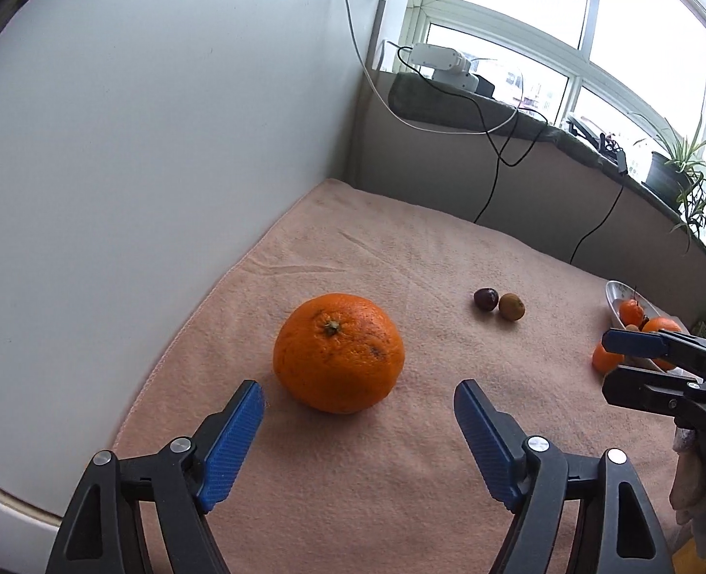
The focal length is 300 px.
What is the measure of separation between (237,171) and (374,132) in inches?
14.90

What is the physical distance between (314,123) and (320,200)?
3.94 inches

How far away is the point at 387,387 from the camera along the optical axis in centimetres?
15.1

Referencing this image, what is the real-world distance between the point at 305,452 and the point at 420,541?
79mm

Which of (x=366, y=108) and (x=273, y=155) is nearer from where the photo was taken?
(x=273, y=155)

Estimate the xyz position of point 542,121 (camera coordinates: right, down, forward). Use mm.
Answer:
(341, -309, 405)

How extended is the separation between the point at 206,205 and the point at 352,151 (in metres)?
0.42

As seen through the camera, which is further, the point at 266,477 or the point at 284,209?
the point at 284,209

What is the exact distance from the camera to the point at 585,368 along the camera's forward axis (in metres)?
0.22

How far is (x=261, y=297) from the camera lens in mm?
223

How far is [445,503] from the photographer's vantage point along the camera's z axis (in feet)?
0.41

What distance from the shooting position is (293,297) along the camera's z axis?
23.0 centimetres

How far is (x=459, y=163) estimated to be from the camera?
1.590ft

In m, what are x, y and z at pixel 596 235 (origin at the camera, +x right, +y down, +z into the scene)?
(0.505, -0.116, 0.468)

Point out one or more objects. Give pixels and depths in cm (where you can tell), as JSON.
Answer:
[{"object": "white wall", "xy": [146, 175], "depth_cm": 11.4}, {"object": "pink towel", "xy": [413, 491], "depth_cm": 13.1}, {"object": "large orange", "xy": [338, 352], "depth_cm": 14.2}, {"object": "potted plant", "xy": [678, 165]}, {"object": "power strip", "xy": [440, 61], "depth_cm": 41.8}]

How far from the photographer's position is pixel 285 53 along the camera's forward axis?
18.7cm

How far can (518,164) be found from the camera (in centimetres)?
45.1

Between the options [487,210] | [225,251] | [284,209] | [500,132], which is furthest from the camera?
[487,210]
